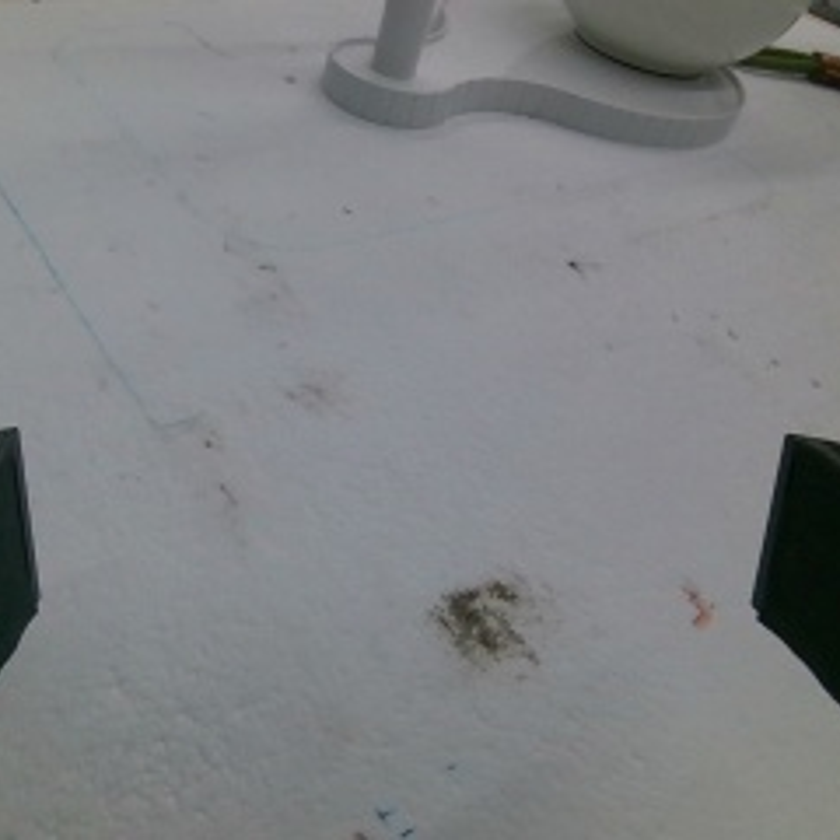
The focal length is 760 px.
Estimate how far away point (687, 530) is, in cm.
19.8
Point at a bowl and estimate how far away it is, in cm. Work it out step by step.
Position in the image: (719, 43)
Edge pixels: (582, 38), (778, 38)
Size in the image = 778 - 582 = 196 px
Actual size ≈ 9.4 cm
Depth = focal length * actual size / size in the image = 760 * 9.4 / 196 = 36.4 cm
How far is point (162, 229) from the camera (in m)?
0.24
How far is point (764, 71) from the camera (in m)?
0.49
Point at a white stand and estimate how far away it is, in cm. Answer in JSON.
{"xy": [551, 82], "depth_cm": 35.8}
